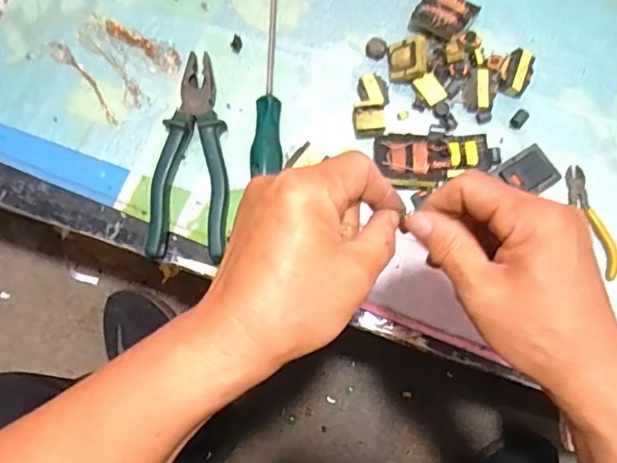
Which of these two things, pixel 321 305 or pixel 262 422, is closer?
pixel 321 305

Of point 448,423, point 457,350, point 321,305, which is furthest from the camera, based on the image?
point 448,423

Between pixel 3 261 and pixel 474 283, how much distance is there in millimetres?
773

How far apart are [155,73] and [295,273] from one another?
37.6 centimetres

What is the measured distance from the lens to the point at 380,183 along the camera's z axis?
26.7 centimetres

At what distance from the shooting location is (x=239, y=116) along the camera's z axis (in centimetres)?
51.6

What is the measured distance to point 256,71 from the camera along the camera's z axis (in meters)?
0.52

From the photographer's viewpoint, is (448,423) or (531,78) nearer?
(531,78)

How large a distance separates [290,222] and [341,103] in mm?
309

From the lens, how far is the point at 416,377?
0.72 m

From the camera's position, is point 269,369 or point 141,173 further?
point 141,173

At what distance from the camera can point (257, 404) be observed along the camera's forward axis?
0.71 m

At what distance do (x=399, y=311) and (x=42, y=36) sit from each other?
1.477ft

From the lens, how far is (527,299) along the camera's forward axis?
0.759ft

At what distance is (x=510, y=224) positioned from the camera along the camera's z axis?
241mm

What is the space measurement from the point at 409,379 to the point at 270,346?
539mm

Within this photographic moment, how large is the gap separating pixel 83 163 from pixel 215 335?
351 mm

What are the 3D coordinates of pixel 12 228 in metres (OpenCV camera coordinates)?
(-0.435, -0.005, 0.797)

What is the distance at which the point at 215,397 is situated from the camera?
0.23 meters

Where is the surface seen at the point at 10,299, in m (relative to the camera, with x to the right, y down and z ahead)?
(-0.435, 0.100, 0.793)

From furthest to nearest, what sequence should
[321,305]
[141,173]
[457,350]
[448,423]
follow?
[448,423] → [141,173] → [457,350] → [321,305]

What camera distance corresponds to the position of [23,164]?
522 mm

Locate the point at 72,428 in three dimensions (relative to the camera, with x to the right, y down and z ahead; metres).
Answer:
(-0.100, 0.084, 0.229)
